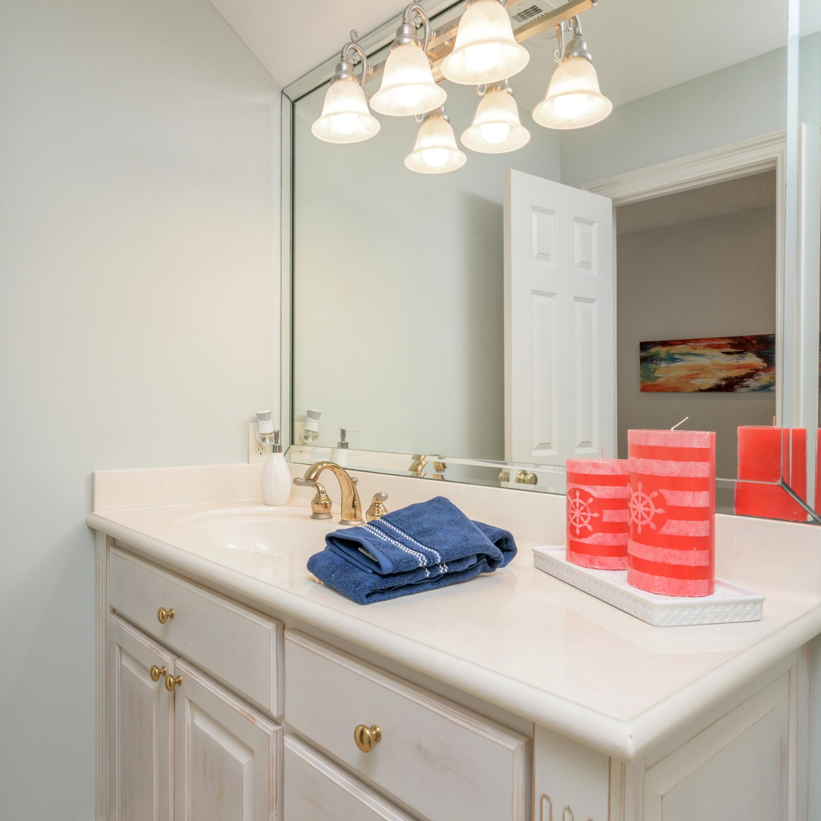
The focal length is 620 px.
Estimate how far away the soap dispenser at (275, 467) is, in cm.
164.2
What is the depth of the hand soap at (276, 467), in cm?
164.2
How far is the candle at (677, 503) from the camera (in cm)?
81.8
